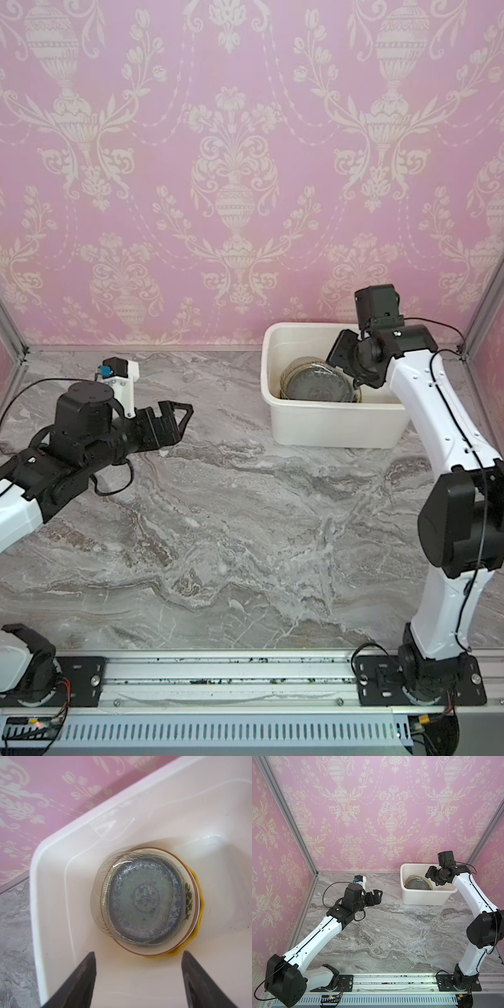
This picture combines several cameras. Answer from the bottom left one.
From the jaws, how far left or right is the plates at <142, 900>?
Best guess: 1.1 cm right.
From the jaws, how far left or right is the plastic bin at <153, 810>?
Best guess: 2.3 cm right.
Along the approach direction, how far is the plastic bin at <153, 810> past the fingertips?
It's 14.6 cm.
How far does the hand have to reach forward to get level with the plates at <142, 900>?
The plates at <142, 900>: 16.6 cm.
